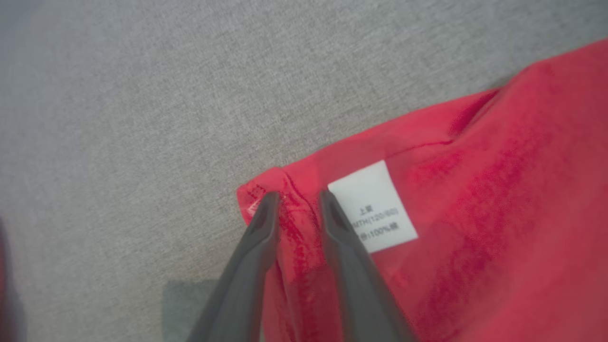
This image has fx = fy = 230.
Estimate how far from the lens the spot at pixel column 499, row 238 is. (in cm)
I'd estimate 9.0 centimeters.
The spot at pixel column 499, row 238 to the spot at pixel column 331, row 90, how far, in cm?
That's roughly 9.6 centimeters.
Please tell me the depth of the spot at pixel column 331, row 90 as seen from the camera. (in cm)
I'd estimate 11.2 centimeters.
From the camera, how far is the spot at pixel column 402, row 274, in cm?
Looks like 9.5 centimeters.
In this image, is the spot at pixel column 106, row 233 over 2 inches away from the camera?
Yep
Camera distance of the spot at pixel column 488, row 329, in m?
0.085 meters from the camera.
